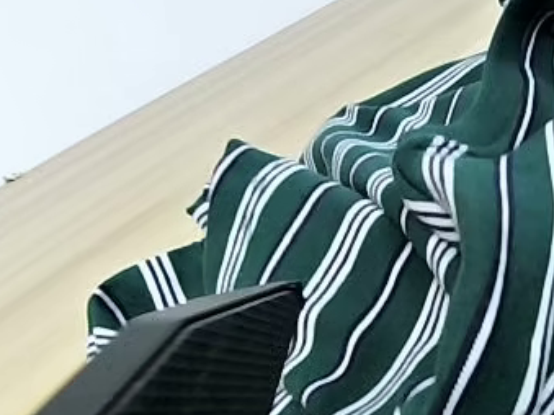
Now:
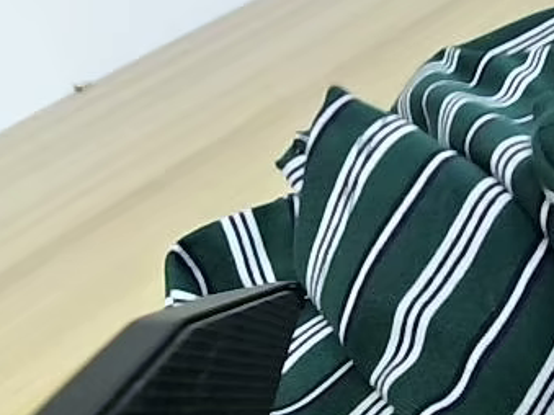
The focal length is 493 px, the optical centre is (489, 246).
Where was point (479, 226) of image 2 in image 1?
[356, 237]
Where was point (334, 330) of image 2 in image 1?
hidden
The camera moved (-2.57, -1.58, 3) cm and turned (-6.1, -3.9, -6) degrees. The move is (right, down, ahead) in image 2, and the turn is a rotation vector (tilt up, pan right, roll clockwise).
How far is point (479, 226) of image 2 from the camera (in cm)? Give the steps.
Match in image 1: (356, 237)
Lens distortion: small
Corrected for the turn = (356, 237) rotated by (6.1, 3.9, 6) degrees = (395, 173)
Parallax in x = 395 − 479 = -84 px
Pixels from centre = 395 − 489 = -94 px
Depth = (focal length × move right − pixels from centre × move ahead) ÷ parallax = (493 × (-2.57) − (-94) × 3) ÷ (-84) = (-1267.01 − (-282)) ÷ (-84) = -985.01 ÷ (-84) = 11.7 cm
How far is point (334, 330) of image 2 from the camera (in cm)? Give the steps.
Match in image 1: hidden, so can't triangulate
Depth ≈ 13.8 cm
